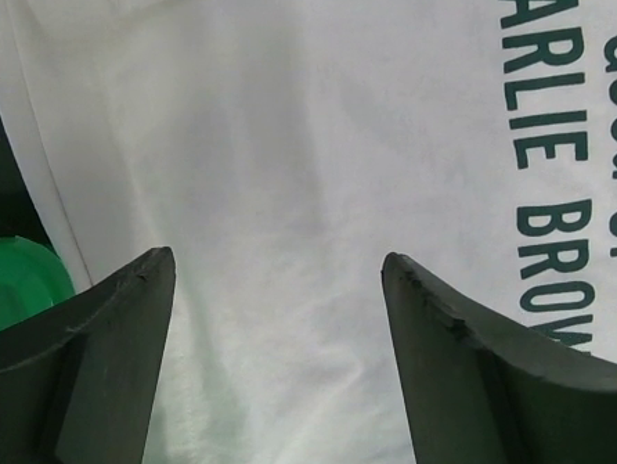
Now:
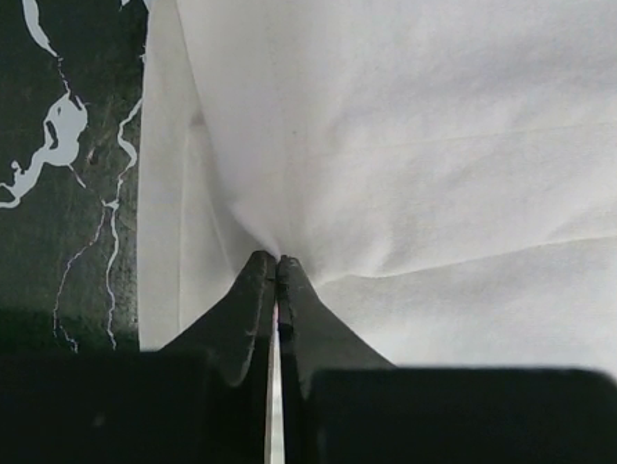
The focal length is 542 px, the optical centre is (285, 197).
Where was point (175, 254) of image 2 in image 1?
[15, 36]
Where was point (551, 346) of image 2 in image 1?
[338, 33]
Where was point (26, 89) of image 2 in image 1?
out of view
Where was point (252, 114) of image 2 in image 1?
out of view
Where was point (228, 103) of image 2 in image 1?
out of view
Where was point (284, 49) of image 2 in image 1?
out of view
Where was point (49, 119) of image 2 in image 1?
out of view
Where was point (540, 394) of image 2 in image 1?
on the gripper
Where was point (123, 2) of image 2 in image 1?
out of view
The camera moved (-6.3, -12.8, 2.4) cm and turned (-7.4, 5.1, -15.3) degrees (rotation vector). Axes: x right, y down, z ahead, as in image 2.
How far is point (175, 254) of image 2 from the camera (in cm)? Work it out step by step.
In image 1: (15, 36)
Lens distortion: small
With the camera's turn undone = (15, 36) rotated by (7.4, -5.1, 15.3) degrees = (3, -134)
Disparity in y = -134 - 254 = -388 px
Pixels from centre = -134 - 197 = -331 px
Depth = (focal length * move down - pixels from centre * move ahead) / disparity = (542 * (-12.8) - (-331) * 2.4) / (-388) = (-6937.6 - (-794.4)) / (-388) = -6143.2 / (-388) = 15.8 cm
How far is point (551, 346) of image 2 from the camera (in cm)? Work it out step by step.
In image 1: (338, 33)
Lens distortion: small
With the camera's turn undone = (338, 33) rotated by (7.4, -5.1, 15.3) degrees = (344, -30)
Disparity in y = -30 - 346 = -376 px
Pixels from centre = -30 - 197 = -227 px
Depth = (focal length * move down - pixels from centre * move ahead) / disparity = (542 * (-12.8) - (-227) * 2.4) / (-376) = (-6937.6 - (-544.8)) / (-376) = -6392.8 / (-376) = 17.0 cm
